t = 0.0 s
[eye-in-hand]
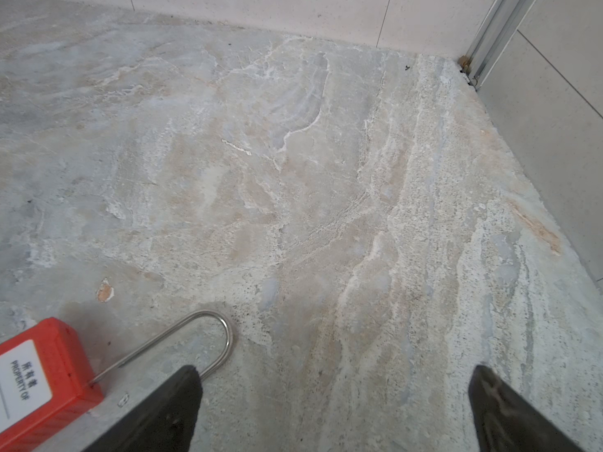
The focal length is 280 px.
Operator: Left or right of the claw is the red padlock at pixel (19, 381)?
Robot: Easy: left.
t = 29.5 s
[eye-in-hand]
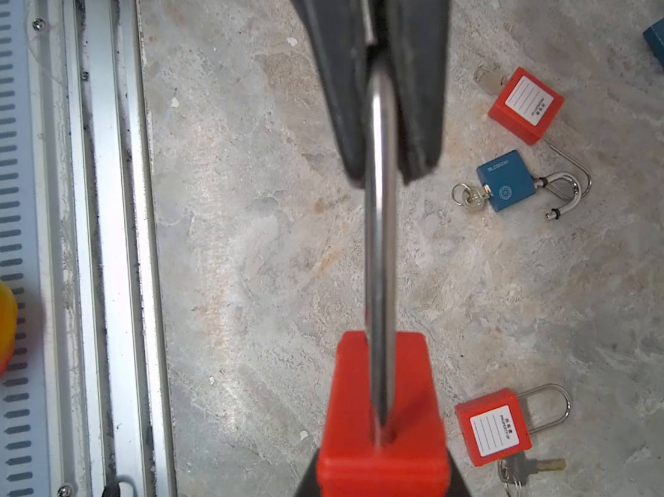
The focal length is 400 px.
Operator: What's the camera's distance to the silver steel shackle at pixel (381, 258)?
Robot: It's 0.060 m away.
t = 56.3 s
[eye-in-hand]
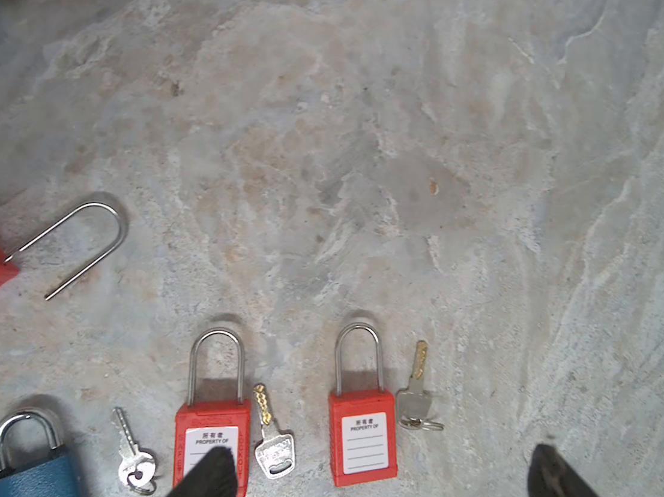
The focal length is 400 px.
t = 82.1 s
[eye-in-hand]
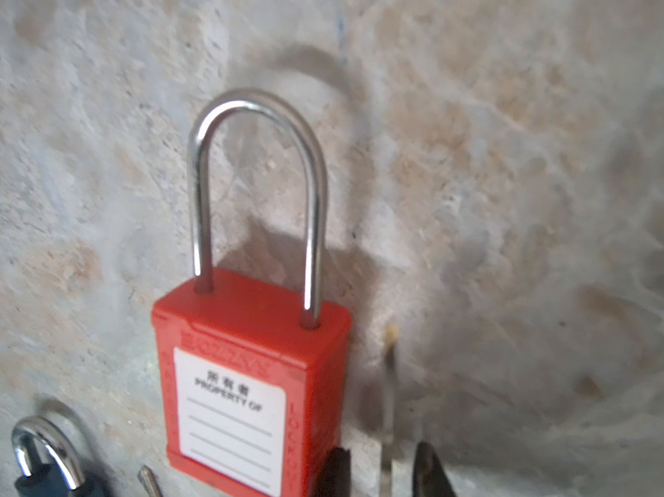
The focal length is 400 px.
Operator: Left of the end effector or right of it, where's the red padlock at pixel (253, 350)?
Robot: left
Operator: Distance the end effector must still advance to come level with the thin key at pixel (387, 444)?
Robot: 0.008 m along the approach axis.
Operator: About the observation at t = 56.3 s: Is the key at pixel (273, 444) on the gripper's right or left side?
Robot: Going by the photo, left.
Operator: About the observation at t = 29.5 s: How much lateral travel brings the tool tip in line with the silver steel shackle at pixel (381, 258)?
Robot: For the silver steel shackle at pixel (381, 258): 0.002 m right.
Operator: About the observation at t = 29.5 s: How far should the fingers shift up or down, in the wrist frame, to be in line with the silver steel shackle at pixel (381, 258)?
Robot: Move 0.058 m up.
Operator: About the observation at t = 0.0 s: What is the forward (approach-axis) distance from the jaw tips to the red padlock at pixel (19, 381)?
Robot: 0.015 m.
